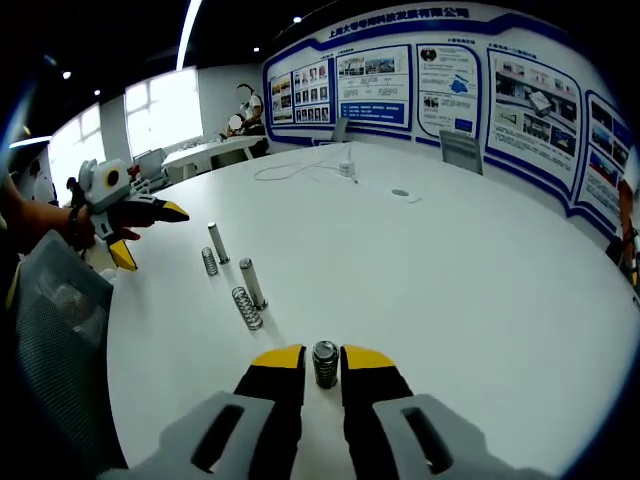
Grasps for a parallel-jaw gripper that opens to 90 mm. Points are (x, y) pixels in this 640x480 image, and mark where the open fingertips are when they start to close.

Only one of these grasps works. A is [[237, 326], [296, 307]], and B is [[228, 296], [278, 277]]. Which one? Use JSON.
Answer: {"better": "B", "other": "misses"}

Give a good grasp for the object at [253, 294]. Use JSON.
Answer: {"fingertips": [[227, 298], [275, 273]]}

